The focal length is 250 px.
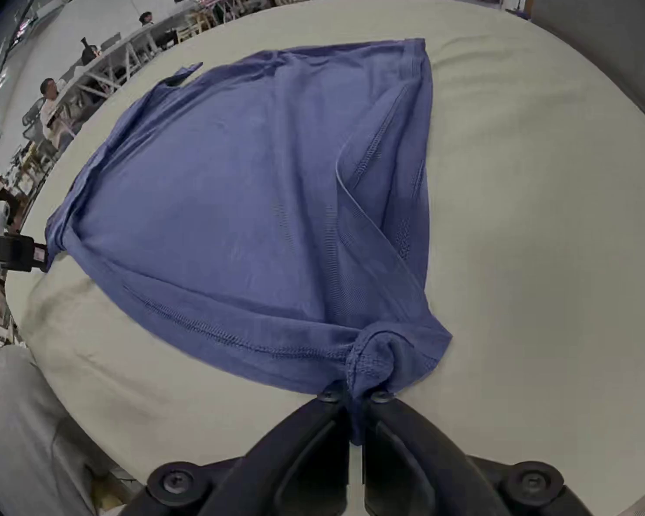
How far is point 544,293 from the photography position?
0.308ft

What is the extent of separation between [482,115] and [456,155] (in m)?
0.068

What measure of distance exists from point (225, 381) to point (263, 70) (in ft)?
1.142

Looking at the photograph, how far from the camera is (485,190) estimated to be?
126mm

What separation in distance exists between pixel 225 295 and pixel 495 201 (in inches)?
6.30

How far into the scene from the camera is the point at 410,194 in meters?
0.134

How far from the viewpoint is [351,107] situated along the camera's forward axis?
180mm

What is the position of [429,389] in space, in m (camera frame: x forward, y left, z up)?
(0.087, -0.044, -0.055)

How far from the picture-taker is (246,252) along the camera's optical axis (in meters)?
0.123

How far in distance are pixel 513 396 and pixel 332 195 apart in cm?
13.5

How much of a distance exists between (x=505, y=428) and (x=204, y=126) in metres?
0.339

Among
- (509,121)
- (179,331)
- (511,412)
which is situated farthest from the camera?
(509,121)

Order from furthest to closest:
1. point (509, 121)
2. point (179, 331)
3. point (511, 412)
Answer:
point (509, 121) > point (179, 331) > point (511, 412)

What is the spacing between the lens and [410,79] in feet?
0.626

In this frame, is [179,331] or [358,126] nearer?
[179,331]

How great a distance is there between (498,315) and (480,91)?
0.218m

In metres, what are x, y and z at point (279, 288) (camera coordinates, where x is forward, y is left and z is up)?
(0.111, 0.020, -0.014)

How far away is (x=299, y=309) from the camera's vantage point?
0.345 ft

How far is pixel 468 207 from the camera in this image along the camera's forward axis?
12.4 cm

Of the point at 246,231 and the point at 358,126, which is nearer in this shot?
the point at 246,231

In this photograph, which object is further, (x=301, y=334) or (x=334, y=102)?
(x=334, y=102)

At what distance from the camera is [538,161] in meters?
0.127

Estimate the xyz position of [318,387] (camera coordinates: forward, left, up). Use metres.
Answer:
(0.097, 0.003, -0.055)
